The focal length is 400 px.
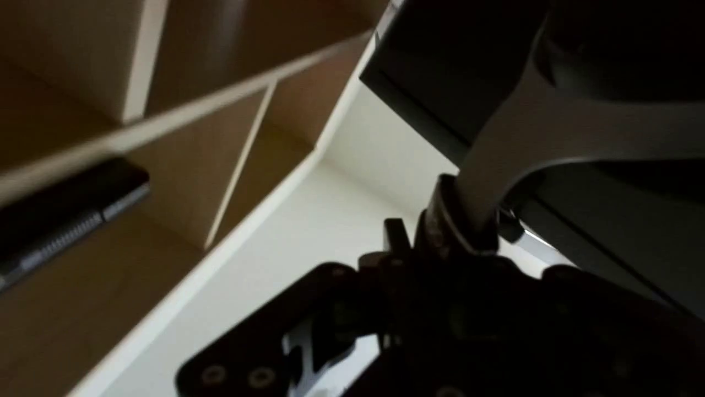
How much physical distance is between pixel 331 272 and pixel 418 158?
3168mm

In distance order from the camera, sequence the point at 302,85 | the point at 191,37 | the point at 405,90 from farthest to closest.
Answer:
the point at 302,85 → the point at 405,90 → the point at 191,37

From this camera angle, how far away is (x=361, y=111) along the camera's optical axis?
3.124 meters

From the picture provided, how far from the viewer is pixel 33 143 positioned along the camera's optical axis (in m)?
0.176

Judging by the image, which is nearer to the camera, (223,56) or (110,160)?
(110,160)

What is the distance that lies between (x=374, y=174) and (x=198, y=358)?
10.718 feet

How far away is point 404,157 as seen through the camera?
10.612 feet

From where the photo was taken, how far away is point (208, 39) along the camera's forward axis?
1.143ft

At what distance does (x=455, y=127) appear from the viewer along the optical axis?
63.4 centimetres

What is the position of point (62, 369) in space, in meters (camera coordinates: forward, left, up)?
(0.371, 0.266, -0.154)

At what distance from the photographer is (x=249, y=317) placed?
0.097 m

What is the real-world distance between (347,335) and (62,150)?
0.156 meters

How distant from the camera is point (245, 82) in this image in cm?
32.3

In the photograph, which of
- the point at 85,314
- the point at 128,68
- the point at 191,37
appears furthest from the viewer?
the point at 85,314

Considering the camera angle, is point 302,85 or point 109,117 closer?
point 109,117

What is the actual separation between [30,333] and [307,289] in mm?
406

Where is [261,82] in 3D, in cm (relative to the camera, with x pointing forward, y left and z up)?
(35.1, 7.9, 10.3)

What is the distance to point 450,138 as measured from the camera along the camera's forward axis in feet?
2.123

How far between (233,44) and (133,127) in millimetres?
180

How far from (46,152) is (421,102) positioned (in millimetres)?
595

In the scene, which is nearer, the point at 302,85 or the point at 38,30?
the point at 38,30

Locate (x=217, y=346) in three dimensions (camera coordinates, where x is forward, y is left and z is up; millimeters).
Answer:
(85, 29, -31)

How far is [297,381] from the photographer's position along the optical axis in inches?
3.57
